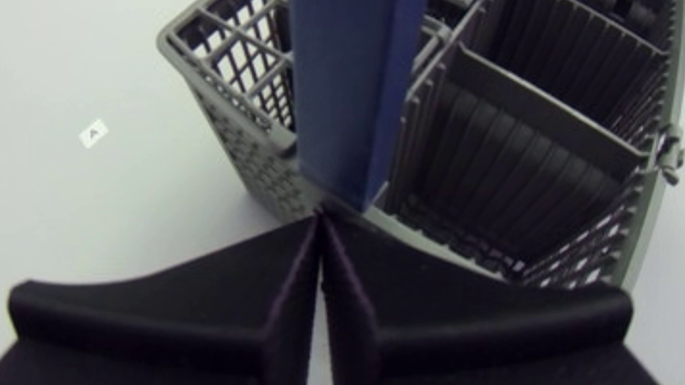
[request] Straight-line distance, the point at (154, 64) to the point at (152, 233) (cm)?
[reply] 11.9 centimetres
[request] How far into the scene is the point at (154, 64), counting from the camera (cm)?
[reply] 26.4 centimetres
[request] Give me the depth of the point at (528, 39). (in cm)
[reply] 17.1 centimetres
